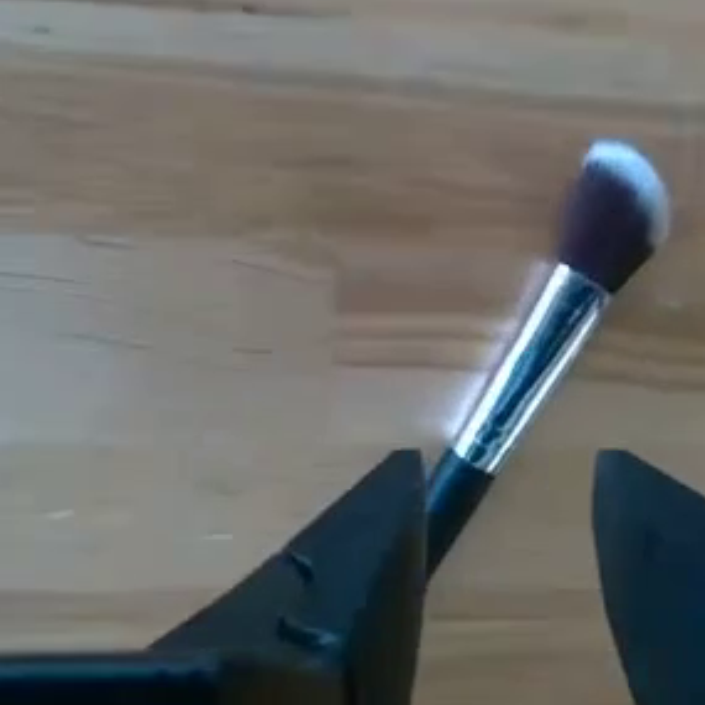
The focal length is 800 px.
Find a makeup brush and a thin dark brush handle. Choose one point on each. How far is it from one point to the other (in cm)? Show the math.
Makeup brush: pixel (619, 209), depth ≈ 16.8 cm
Thin dark brush handle: pixel (456, 493), depth ≈ 17.6 cm
Gap in the image plane ≈ 7.0 cm
Depth gap = 17.6 − 16.8 = 0.8 cm
Distance = √(gap in the image plane² + depth gap²) = √(7.0² + 0.8²) = 7.0 cm
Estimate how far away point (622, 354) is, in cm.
18.3
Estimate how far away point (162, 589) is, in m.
0.178
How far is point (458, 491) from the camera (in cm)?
17.6
